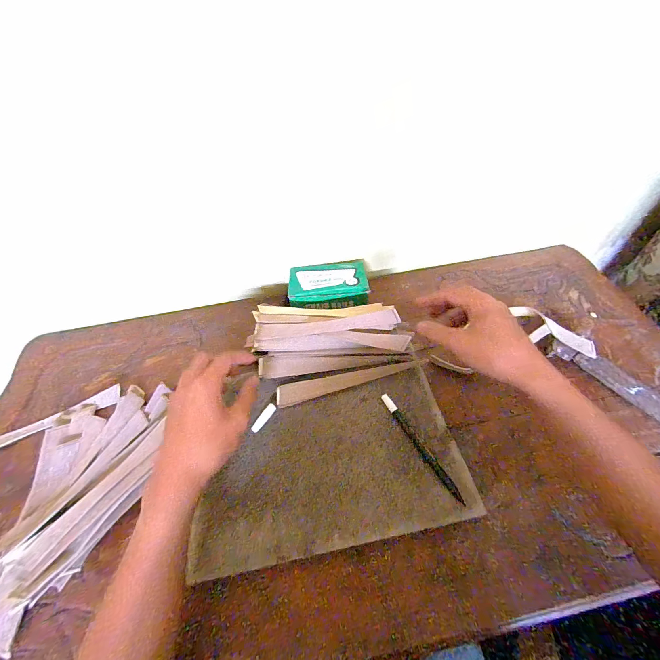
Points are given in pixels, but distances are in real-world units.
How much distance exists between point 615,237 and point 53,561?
0.929 m

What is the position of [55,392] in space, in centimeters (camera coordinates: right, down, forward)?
(-37.3, 8.5, 42.0)

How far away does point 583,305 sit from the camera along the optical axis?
18.78 inches

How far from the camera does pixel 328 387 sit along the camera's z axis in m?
0.393

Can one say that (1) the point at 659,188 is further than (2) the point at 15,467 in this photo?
Yes

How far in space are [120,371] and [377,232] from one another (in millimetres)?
688

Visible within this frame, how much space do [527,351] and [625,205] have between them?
1.603 ft

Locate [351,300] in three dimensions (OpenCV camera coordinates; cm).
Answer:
(3.2, -4.4, 46.1)

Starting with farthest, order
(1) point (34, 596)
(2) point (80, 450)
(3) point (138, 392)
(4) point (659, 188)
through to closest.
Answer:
(4) point (659, 188) → (3) point (138, 392) → (2) point (80, 450) → (1) point (34, 596)

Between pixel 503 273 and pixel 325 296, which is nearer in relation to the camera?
pixel 325 296

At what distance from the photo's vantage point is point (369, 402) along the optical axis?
0.380m

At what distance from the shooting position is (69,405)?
1.332 ft

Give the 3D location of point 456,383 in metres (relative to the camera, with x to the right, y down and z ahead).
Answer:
(0.156, 0.066, 0.380)

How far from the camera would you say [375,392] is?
0.385 metres

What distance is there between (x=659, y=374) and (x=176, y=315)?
27.34 inches

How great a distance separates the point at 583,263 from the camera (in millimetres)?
519

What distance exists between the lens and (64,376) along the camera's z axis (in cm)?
43.6

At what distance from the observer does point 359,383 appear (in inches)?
15.48

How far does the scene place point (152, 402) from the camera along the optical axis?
1.311 ft

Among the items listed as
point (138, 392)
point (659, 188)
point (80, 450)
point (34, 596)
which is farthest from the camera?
point (659, 188)

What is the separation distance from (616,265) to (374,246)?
0.527 metres

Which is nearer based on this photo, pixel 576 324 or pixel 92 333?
pixel 576 324

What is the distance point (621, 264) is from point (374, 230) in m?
0.536
